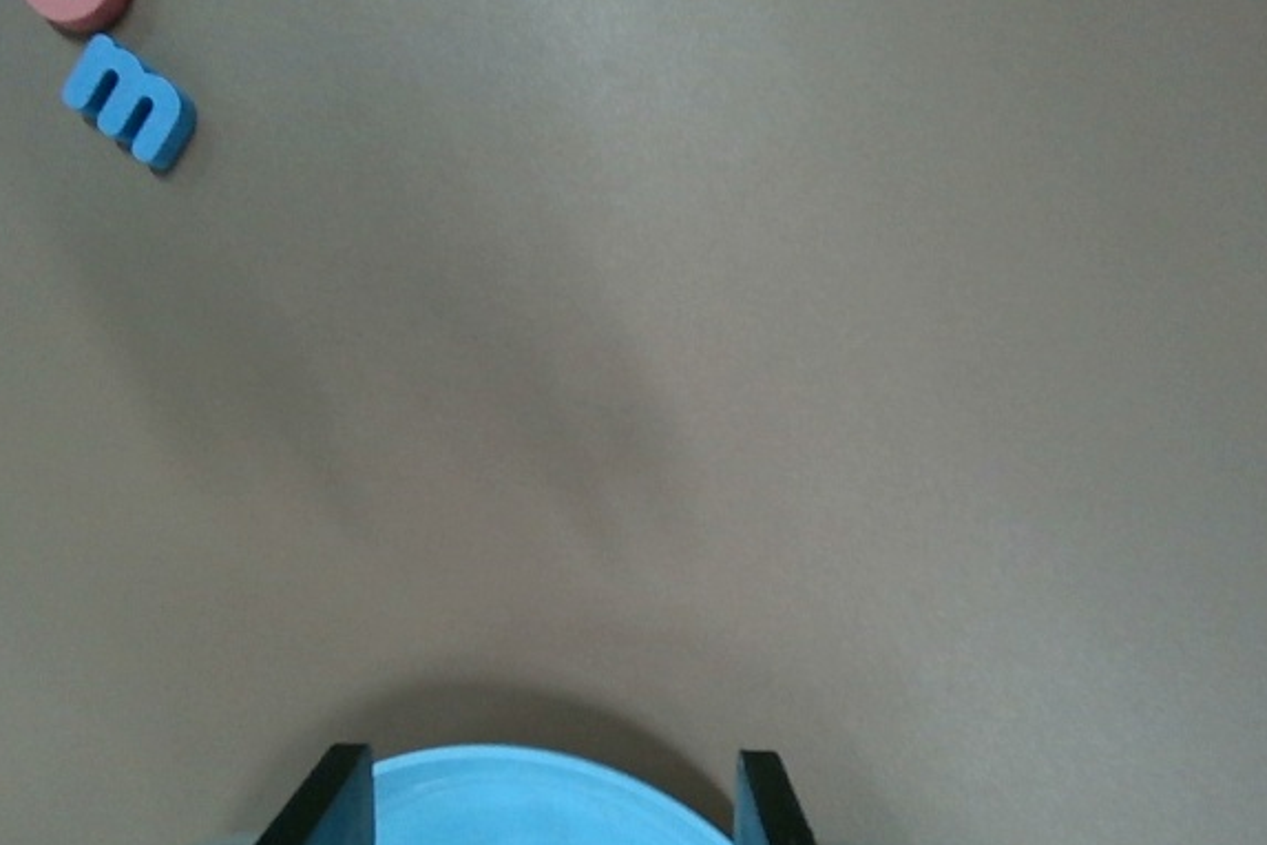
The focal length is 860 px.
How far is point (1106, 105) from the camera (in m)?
0.228
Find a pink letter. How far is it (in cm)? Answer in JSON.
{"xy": [87, 12], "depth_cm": 25.2}
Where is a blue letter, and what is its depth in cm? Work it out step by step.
Location: (138, 109)
Edge pixels: (79, 63), (184, 144)
Apparent size = √((184 - 79)² + (144 - 63)²) = 133 px
Physical size ≈ 3.9 cm
Depth = focal length × physical size / apparent size = 860 × 3.9 / 133 = 25.2 cm
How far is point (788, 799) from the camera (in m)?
0.136
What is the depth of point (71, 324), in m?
0.270
